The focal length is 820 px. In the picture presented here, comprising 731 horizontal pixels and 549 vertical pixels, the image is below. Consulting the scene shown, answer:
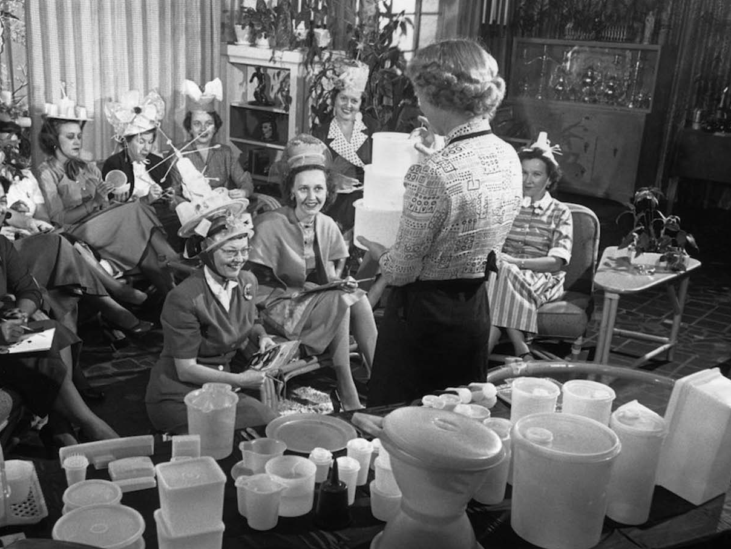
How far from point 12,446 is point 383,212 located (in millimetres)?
1925

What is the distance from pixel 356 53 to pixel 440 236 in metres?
4.43

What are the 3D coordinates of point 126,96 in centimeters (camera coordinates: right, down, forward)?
(-165, -123, 557)

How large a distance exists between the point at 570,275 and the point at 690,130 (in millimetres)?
5013

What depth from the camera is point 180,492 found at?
1.40 meters

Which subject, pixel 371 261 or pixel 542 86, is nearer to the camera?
pixel 371 261

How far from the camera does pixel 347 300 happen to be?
387 cm

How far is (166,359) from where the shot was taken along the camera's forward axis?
3.08 m

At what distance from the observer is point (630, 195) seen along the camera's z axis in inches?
364

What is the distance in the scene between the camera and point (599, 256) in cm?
722

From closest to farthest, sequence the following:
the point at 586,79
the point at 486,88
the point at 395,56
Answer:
the point at 486,88
the point at 395,56
the point at 586,79

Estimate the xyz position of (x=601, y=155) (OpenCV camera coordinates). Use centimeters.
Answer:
(266, -135, 936)

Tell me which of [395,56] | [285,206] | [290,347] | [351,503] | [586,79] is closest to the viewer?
[351,503]

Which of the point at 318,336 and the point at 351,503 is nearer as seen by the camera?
the point at 351,503

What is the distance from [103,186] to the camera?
16.2 ft

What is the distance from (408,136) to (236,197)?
4.02ft

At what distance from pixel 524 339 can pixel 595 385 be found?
249 cm

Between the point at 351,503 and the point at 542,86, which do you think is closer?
the point at 351,503

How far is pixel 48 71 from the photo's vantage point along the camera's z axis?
18.0 ft

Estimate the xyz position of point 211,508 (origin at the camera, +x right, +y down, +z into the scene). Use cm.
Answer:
(-27, 42, 144)

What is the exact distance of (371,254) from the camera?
4.18m

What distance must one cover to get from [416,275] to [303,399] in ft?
5.77

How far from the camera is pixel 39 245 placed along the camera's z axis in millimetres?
4138
